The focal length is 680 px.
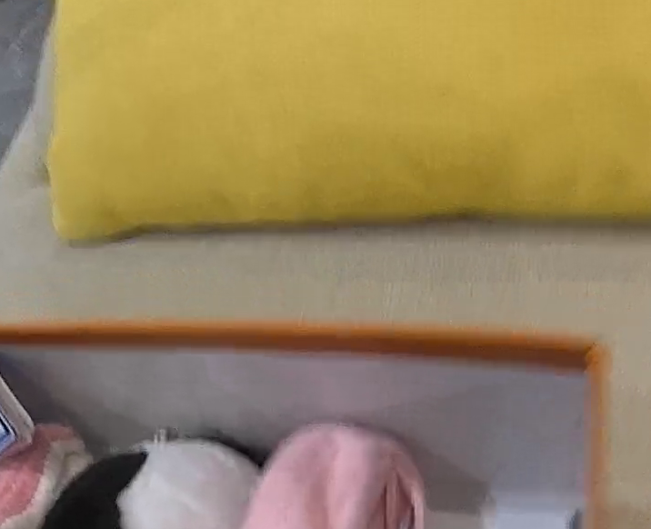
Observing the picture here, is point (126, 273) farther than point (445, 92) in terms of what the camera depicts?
Yes

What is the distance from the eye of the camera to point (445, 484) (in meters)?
0.23

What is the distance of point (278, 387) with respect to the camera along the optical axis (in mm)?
201

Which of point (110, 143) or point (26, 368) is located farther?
point (110, 143)

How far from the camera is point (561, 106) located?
29.5 cm

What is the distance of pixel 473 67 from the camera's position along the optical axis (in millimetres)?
304

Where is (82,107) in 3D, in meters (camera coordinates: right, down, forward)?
(-0.144, -0.102, 0.393)

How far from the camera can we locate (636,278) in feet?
1.02

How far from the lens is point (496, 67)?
0.30 m

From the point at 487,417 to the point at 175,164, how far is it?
24.7cm

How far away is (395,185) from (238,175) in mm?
85

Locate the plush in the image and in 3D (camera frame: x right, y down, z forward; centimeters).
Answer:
[181, 522], at (-4.2, 7.5, 18.6)

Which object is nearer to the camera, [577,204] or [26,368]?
[26,368]

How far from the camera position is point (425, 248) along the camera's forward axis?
0.36 m

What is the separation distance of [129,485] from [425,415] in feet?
0.30

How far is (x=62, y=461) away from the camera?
0.742ft

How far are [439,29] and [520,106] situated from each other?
5.2 centimetres

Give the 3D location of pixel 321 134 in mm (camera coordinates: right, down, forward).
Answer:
(-1, -65, 336)
